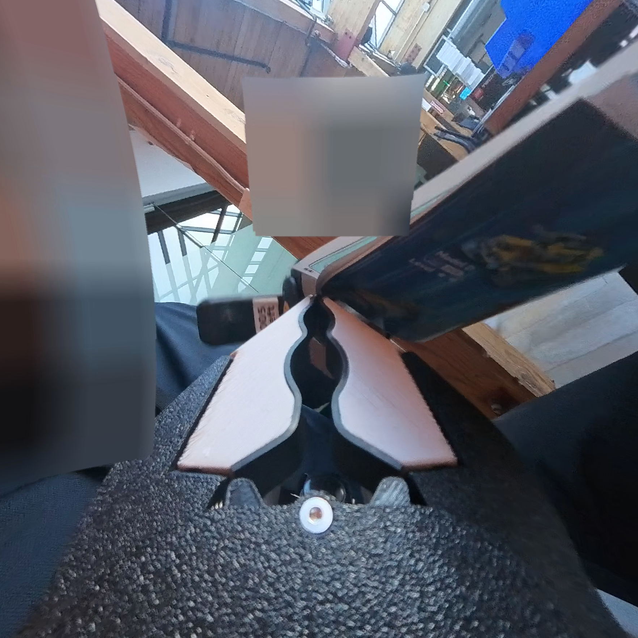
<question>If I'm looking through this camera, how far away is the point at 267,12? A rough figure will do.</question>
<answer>Looks like 307 centimetres.</answer>
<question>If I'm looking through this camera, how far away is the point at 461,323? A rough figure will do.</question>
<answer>Looks like 14 centimetres.</answer>
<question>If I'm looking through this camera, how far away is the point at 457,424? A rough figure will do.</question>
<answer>Looks like 7 centimetres.</answer>
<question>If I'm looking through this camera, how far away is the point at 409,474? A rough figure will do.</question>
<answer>Looks like 6 centimetres.</answer>
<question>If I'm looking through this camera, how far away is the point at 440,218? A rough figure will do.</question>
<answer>Looks like 9 centimetres.</answer>
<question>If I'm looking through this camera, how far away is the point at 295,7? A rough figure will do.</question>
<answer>Looks like 333 centimetres.</answer>
